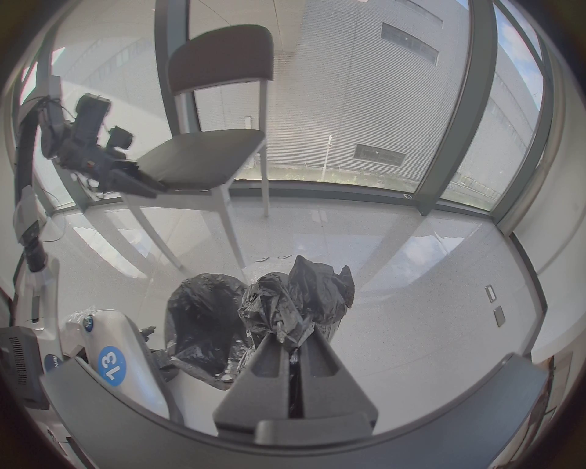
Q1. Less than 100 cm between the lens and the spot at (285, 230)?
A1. Yes.

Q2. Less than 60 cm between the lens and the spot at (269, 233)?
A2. No.

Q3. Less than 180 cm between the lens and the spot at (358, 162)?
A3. Yes.

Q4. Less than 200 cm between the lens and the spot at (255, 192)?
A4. Yes.

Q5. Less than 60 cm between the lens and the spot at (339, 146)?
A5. No.

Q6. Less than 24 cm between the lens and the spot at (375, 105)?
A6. No.

